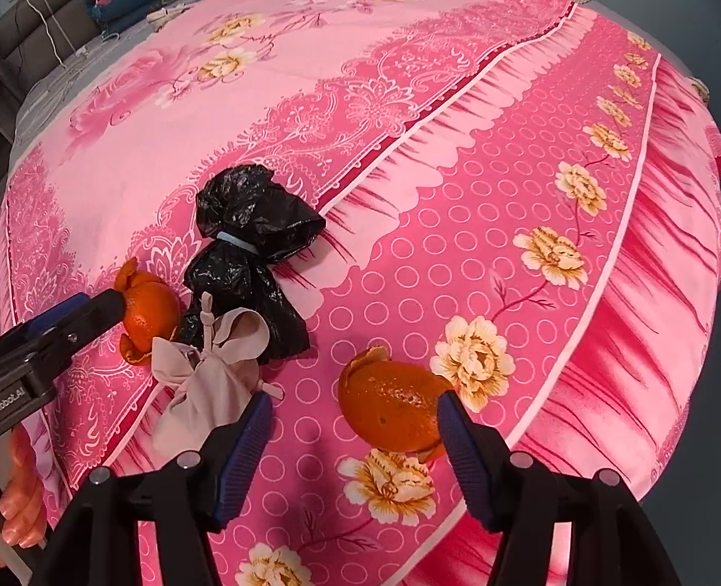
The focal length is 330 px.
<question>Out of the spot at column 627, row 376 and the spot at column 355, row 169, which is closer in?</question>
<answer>The spot at column 627, row 376</answer>
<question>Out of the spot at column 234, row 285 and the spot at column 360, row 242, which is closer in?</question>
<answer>The spot at column 234, row 285</answer>
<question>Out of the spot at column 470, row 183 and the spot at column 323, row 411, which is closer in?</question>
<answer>The spot at column 323, row 411</answer>
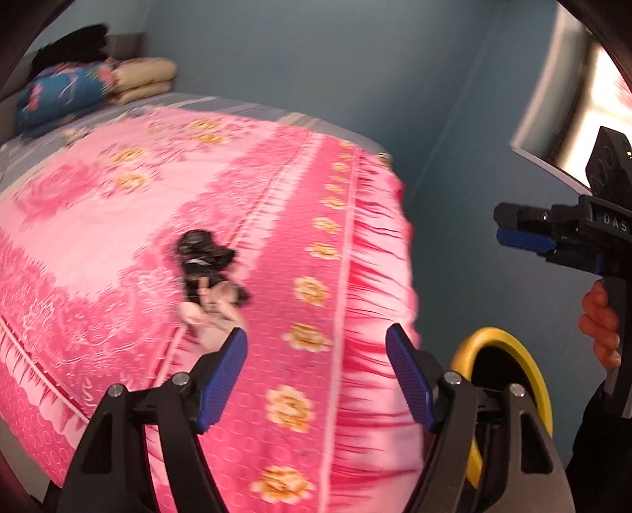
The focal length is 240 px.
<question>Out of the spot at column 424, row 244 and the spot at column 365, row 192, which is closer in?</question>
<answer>The spot at column 365, row 192</answer>
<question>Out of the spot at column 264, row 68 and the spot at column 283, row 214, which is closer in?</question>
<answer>The spot at column 283, row 214</answer>
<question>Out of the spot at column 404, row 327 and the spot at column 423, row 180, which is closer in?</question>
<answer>The spot at column 404, row 327</answer>
